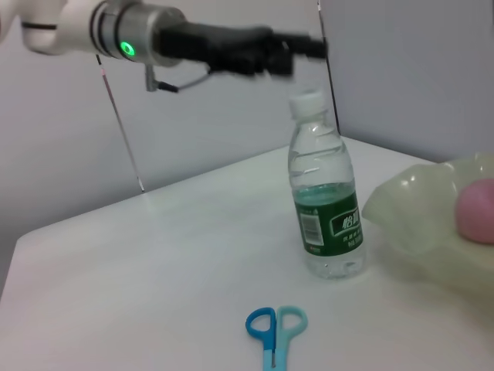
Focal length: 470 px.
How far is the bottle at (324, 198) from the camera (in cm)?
44.3
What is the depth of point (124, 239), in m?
0.667
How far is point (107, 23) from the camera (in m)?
0.495
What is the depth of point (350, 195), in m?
0.427
